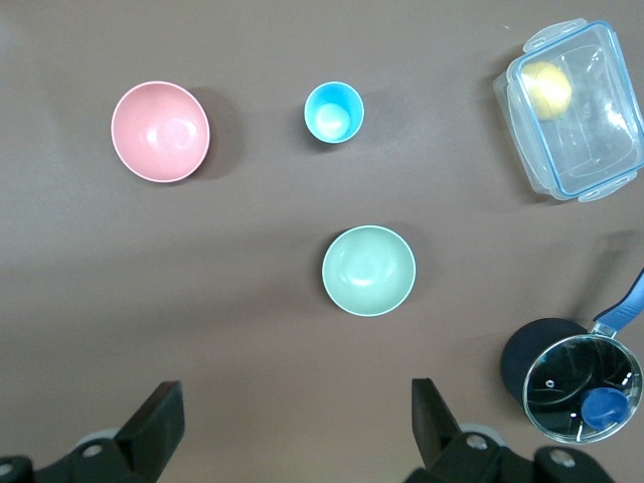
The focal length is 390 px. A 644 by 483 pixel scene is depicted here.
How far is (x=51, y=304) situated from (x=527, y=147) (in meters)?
0.762

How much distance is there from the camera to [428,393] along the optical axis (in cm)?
13.3

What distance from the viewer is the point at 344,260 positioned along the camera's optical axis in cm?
60.9

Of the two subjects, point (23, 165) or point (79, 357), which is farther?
point (79, 357)

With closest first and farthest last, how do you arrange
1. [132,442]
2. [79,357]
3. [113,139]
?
1. [132,442]
2. [113,139]
3. [79,357]

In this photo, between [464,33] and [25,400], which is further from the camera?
[25,400]

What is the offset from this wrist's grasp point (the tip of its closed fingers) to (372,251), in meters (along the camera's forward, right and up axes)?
(0.443, 0.086, 0.047)

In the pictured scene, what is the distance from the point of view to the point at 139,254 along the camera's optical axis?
0.609 m

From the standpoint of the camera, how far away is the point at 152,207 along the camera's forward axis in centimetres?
59.8

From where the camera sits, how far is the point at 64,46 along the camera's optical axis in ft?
1.837

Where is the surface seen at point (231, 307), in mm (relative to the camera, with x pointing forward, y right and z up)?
(624, -148, -103)

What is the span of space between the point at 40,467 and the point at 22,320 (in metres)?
0.265

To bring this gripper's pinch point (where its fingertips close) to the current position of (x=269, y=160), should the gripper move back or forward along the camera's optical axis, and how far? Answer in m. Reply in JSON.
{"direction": "forward", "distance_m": 0.423}

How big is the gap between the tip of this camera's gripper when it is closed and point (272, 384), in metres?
0.518

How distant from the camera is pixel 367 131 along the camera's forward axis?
1.903ft

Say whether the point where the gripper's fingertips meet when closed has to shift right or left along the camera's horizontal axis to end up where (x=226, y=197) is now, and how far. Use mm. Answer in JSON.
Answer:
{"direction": "left", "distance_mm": 139}

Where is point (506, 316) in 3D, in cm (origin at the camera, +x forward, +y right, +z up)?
(62.7, 29.5, -11.9)

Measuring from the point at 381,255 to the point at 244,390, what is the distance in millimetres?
321

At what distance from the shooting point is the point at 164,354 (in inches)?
25.05

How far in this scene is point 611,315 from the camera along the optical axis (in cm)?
54.5

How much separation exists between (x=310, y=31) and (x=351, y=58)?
0.070 metres

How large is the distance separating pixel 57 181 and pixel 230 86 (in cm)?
30.4

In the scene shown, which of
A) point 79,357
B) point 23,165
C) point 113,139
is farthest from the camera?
point 79,357

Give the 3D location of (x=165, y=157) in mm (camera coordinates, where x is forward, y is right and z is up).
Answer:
(572, -234, 126)

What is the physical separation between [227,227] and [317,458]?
0.423m

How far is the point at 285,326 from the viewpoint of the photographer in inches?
24.78

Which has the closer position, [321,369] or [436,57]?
[436,57]
